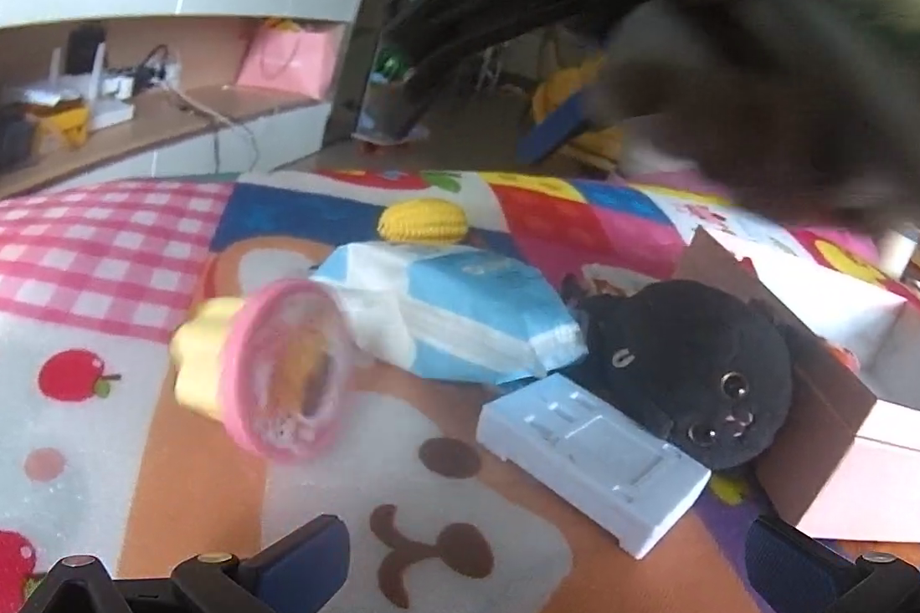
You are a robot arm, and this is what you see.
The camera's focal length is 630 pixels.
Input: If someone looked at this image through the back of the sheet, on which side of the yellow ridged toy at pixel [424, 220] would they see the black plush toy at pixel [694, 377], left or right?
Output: left
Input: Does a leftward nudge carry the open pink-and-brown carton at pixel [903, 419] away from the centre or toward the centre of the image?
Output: toward the centre
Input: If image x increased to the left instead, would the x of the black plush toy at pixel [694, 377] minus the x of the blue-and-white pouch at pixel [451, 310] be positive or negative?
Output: negative
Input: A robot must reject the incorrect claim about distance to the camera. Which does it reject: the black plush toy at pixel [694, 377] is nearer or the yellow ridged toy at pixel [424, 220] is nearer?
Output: the yellow ridged toy is nearer
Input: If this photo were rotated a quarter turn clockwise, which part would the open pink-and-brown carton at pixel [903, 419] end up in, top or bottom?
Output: bottom
